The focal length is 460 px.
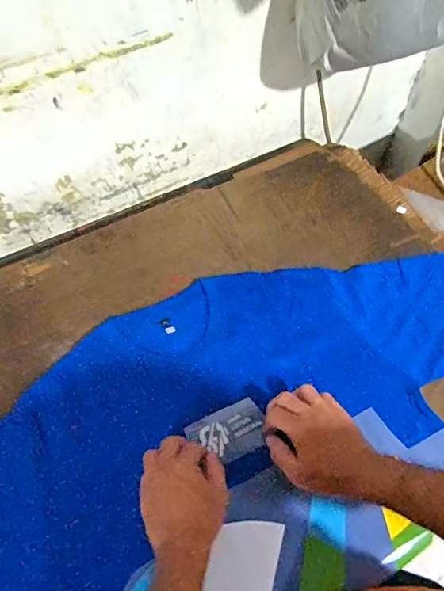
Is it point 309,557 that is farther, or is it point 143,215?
point 143,215

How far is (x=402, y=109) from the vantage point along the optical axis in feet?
3.443

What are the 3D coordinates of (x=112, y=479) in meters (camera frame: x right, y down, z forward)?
(-0.136, 0.229, 0.569)

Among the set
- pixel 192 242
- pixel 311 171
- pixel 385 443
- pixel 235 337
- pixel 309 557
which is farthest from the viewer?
pixel 311 171

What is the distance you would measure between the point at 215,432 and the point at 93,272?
312 millimetres

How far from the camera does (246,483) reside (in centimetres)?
56.6

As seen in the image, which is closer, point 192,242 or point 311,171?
point 192,242

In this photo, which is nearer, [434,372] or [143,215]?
[434,372]

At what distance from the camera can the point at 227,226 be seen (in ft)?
2.460

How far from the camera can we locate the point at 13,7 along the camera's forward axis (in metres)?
0.501

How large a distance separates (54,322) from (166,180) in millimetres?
338

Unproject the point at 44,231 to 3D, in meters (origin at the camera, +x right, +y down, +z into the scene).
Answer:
(-0.308, -0.110, 0.791)

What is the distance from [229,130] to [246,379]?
0.461 meters

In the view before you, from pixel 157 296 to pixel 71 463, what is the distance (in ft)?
0.838

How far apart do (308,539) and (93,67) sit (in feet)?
2.115

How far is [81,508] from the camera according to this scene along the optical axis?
55.5cm

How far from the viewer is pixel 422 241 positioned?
739 millimetres

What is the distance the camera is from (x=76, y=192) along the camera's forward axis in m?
0.758

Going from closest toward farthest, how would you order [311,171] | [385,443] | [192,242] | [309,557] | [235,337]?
[309,557] < [385,443] < [235,337] < [192,242] < [311,171]

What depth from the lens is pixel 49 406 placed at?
60.4cm

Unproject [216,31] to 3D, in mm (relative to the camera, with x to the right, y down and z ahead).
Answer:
(-8, -377, 652)

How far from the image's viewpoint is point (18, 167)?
0.669m

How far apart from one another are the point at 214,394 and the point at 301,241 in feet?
0.954
